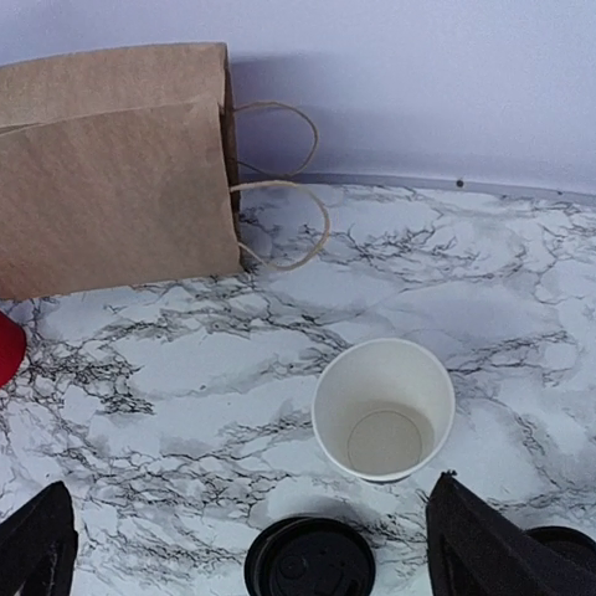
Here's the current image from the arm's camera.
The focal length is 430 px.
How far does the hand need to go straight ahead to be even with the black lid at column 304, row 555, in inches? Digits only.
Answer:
3.7
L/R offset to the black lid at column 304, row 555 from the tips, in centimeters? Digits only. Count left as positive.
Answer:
-4.0
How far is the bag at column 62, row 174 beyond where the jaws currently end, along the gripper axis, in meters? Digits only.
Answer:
0.264
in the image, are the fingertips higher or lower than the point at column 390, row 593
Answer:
Higher.
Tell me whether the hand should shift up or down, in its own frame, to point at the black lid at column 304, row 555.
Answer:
down
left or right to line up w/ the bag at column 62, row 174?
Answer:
left
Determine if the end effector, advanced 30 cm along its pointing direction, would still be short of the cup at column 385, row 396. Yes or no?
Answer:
No.
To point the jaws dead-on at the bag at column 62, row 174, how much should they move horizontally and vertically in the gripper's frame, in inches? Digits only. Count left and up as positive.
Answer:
5.8, 1.5
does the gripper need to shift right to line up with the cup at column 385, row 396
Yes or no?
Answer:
Yes.
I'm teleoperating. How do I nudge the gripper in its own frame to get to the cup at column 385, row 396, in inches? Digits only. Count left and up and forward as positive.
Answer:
-4.3, -5.0, 7.6
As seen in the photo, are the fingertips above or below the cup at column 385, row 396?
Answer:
Below.
